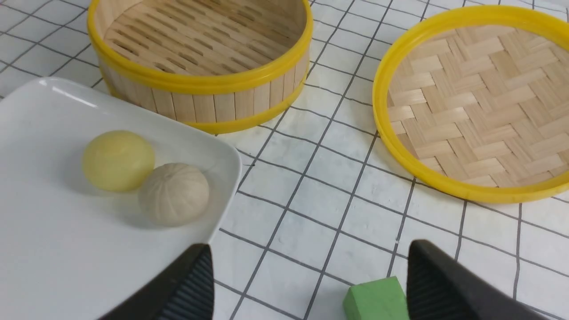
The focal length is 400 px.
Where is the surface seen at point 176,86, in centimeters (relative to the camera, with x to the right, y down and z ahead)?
(-10.1, -7.1, 35.0)

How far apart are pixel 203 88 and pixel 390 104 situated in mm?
186

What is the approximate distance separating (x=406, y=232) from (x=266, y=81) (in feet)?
0.598

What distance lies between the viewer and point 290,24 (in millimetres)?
463

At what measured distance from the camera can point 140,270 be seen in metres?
0.303

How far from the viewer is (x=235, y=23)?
46.8cm

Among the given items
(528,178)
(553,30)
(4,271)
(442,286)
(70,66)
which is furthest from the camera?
(70,66)

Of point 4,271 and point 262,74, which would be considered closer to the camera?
point 4,271

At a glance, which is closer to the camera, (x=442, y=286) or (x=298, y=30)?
(x=442, y=286)

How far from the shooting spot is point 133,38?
435 mm

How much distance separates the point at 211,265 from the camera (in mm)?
115

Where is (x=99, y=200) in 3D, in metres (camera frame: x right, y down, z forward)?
(-0.161, 0.027, 0.336)

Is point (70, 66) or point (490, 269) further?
point (70, 66)

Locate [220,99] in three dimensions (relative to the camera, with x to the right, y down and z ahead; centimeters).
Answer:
(-6.5, -6.2, 36.3)

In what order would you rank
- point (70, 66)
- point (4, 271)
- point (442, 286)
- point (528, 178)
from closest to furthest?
point (442, 286)
point (4, 271)
point (528, 178)
point (70, 66)

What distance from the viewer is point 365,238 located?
0.337 metres

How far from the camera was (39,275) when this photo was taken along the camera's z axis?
29.6 cm

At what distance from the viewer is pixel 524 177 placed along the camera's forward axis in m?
0.378

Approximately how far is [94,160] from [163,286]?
266 mm

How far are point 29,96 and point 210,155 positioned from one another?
0.185 metres

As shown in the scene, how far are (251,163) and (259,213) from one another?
0.181 ft

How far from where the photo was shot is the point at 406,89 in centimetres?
41.5
